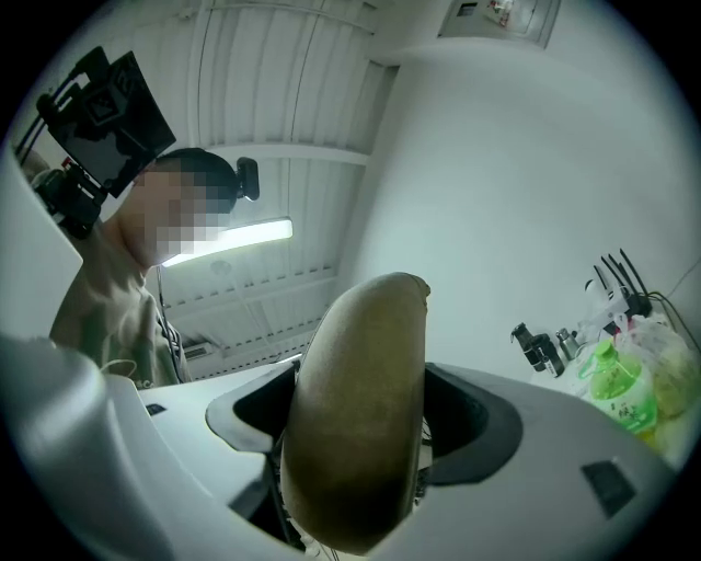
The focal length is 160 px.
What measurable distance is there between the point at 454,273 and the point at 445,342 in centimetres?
56.3

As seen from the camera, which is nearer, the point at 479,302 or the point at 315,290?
the point at 479,302

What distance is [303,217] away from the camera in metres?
1.767

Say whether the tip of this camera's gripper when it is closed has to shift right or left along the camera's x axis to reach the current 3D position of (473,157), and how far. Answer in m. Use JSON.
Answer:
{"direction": "right", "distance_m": 0.685}

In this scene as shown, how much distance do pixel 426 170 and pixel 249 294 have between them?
2.433 metres

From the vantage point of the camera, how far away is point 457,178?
80.0cm

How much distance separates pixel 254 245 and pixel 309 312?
2.080 metres

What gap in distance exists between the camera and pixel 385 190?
133.6 centimetres

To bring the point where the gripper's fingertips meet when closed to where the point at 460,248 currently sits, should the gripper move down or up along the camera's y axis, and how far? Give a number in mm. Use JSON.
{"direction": "up", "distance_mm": 278}

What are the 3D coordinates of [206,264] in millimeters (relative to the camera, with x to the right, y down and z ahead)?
(-1684, -222, 1526)

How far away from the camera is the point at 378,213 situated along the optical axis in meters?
1.495

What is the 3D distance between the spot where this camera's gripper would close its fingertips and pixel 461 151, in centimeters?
121.3

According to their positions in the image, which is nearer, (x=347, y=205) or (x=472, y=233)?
(x=472, y=233)

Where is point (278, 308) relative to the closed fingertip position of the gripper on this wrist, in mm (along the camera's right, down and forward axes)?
(-1345, 394, 2733)

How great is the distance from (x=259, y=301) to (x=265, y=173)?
192.5cm

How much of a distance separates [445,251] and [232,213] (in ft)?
6.112

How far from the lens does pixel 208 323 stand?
2176 mm

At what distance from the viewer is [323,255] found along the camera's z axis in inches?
94.62

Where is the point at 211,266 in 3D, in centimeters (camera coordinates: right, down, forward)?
(-128.4, -15.6, 123.1)

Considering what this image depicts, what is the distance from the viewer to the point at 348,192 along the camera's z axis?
176.9 centimetres

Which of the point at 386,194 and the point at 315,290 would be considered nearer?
the point at 386,194

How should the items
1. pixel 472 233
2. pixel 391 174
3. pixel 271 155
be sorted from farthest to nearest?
1. pixel 391 174
2. pixel 271 155
3. pixel 472 233

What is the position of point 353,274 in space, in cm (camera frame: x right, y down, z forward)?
(0.2, -12.5, 219.6)

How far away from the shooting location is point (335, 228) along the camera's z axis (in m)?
2.104

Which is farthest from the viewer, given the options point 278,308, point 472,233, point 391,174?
point 278,308

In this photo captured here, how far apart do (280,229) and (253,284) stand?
4.047 ft

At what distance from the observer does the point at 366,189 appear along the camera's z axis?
153.8 centimetres
